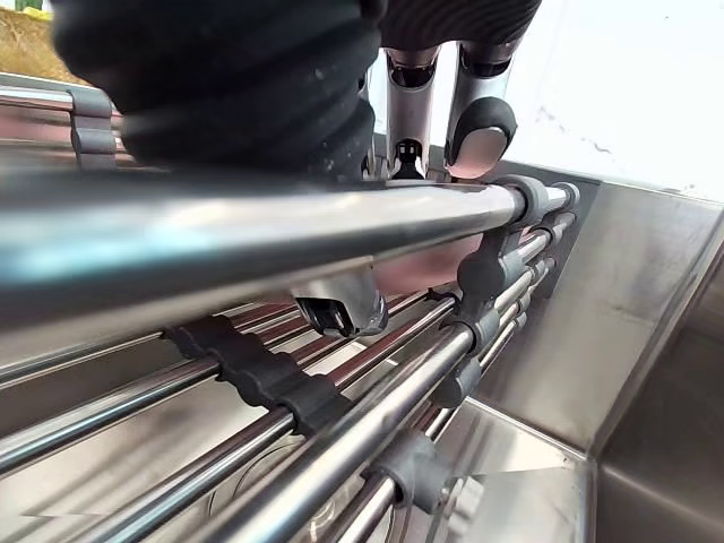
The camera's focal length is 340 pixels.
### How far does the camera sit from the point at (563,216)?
approximately 21.2cm

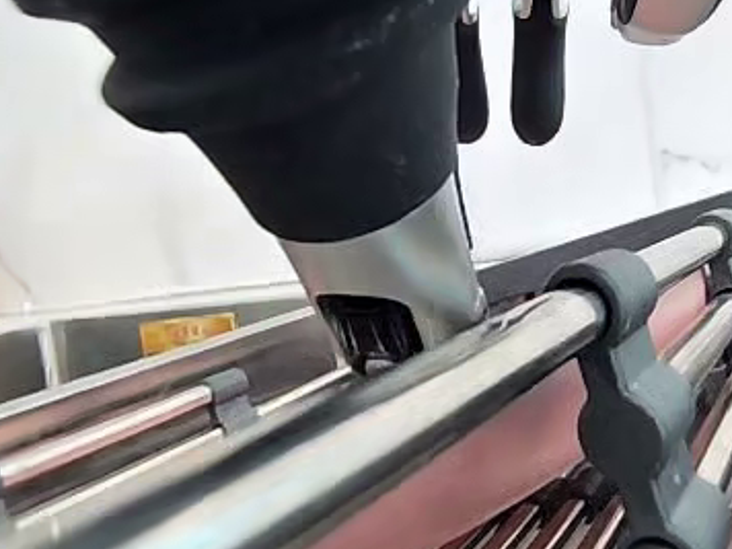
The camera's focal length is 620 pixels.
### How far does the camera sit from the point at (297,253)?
approximately 7.8cm

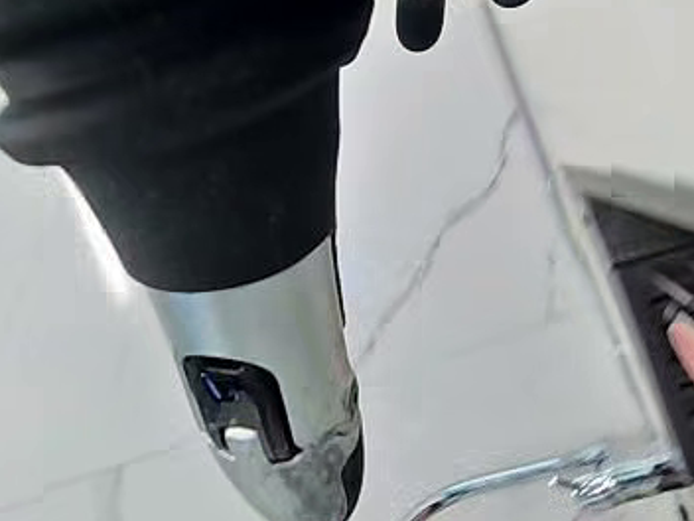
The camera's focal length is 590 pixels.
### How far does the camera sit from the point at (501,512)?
approximately 72.3cm

